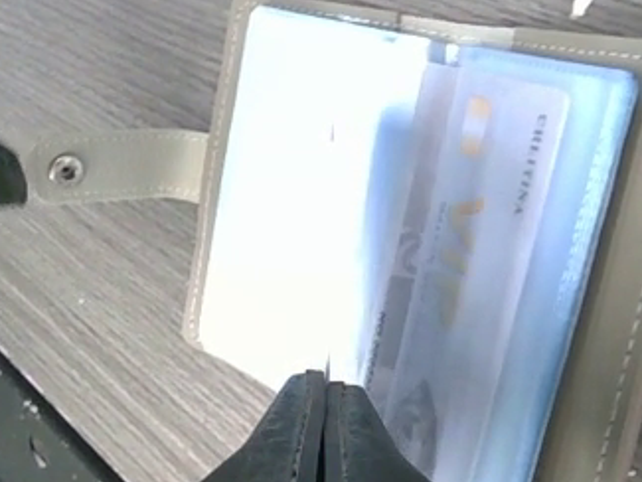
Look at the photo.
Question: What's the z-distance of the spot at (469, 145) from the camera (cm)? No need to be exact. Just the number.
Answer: 17

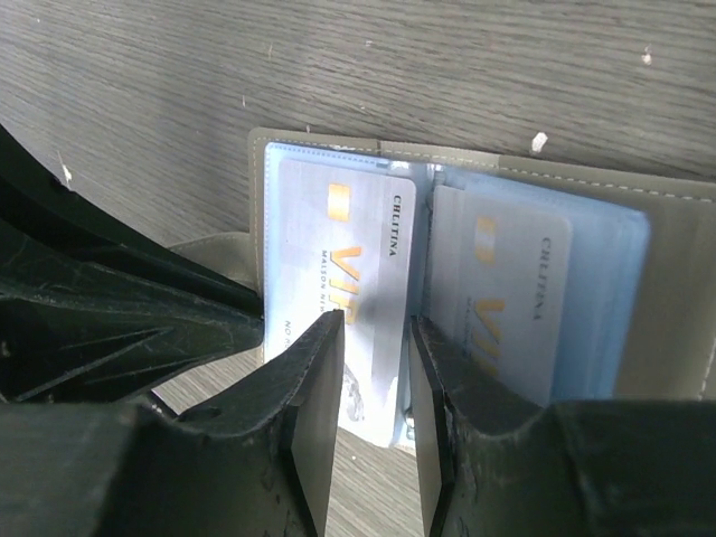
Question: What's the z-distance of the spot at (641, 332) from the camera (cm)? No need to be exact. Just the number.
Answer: 12

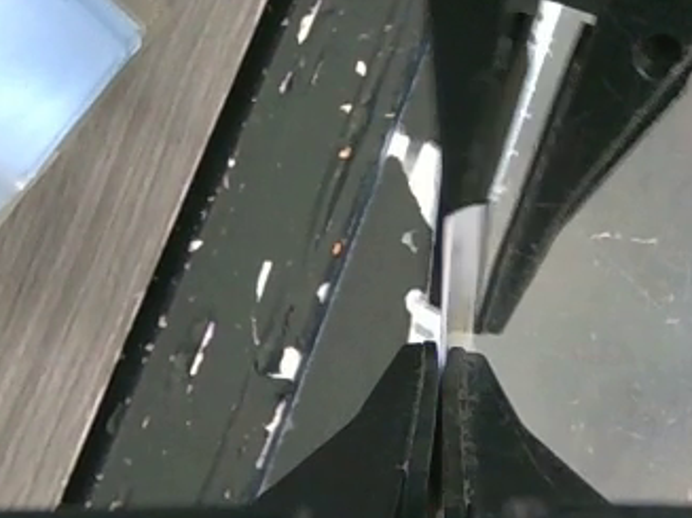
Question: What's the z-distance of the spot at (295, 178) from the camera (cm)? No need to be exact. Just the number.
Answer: 34

